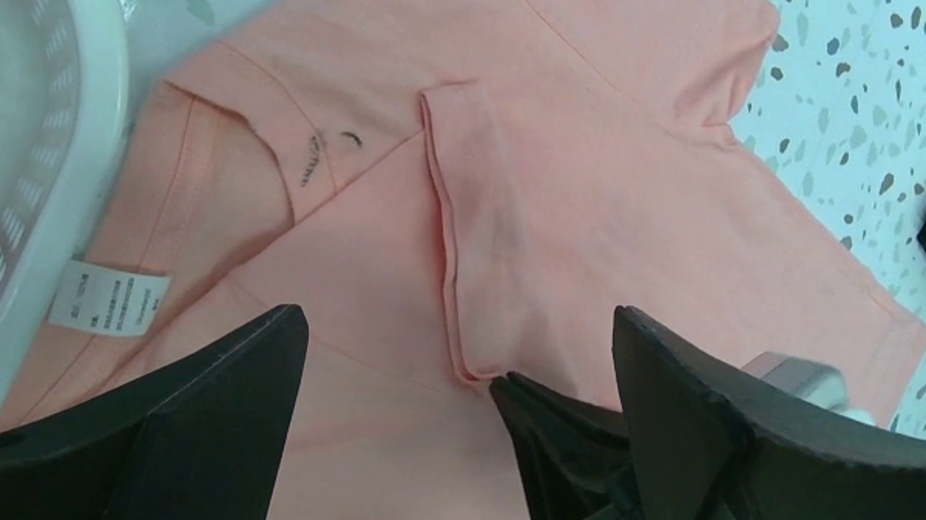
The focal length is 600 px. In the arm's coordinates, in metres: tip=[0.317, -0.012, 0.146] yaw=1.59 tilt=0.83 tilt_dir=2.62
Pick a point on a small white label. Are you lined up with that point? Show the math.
Small white label: pixel (101, 300)
Going straight down, the gripper lands at: (315, 228)
Gap right in the image ≈ -0.081 m
Gap up in the image ≈ -0.019 m
Image right, in the arm's axes = (cos(yaw), sin(yaw)) = (cos(1.59), sin(1.59)) = (-0.019, 1.000)
Image up, in the arm's axes = (-sin(yaw), cos(yaw)) = (-1.000, -0.019)
Move = gap right × image right + gap up × image up = -0.081 × (-0.019, 1.000) + (-0.019) × (-1.000, -0.019) = (0.021, -0.081) m
New position = tip + move = (0.317, -0.012) + (0.021, -0.081) = (0.338, -0.093) m
Distance to move = √(0.021² + (-0.081)²) = 0.084 m
Lined up (within 0.02 m)? 0.084 ≥ 0.02, so no
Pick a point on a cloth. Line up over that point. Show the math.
Cloth: pixel (465, 148)
Going straight down, the gripper lands at: (315, 228)
Gap right in the image ≈ 0.075 m
Gap up in the image ≈ 0.034 m
Image right, in the arm's axes = (cos(yaw), sin(yaw)) = (cos(1.59), sin(1.59)) = (-0.019, 1.000)
Image up, in the arm's axes = (-sin(yaw), cos(yaw)) = (-1.000, -0.019)
Move = gap right × image right + gap up × image up = 0.075 × (-0.019, 1.000) + 0.034 × (-1.000, -0.019) = (-0.035, 0.074) m
New position = tip + move = (0.317, -0.012) + (-0.035, 0.074) = (0.282, 0.062) m
Distance to move = √((-0.035)² + 0.074²) = 0.082 m
Lined up already (within 0.02 m)? 0.082 ≥ 0.02, so no
